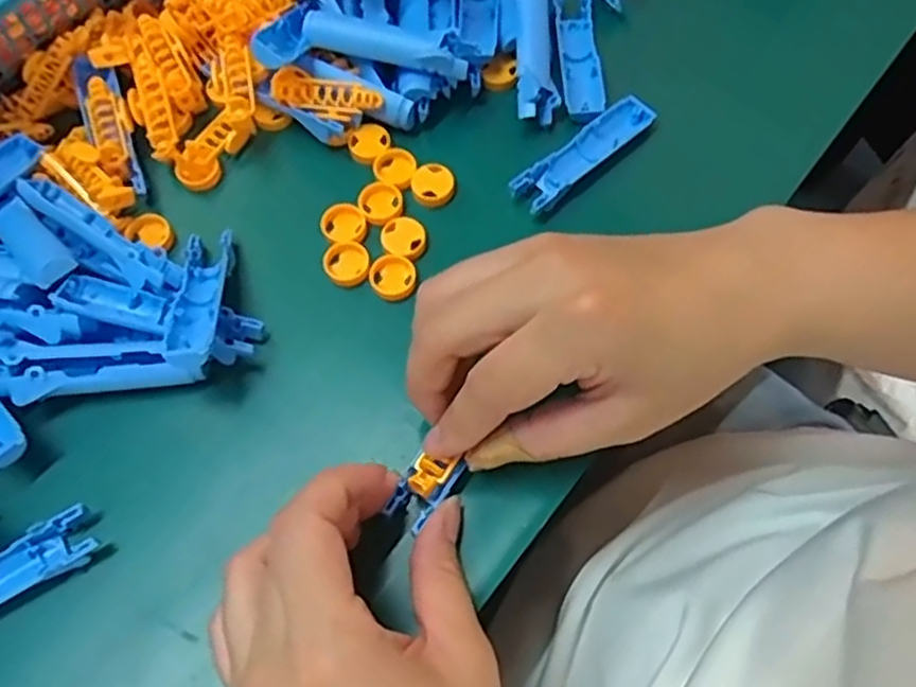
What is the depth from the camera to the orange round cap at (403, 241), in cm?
33.1
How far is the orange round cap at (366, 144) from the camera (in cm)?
35.2
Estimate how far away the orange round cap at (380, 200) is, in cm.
34.0
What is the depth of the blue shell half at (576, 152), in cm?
34.6
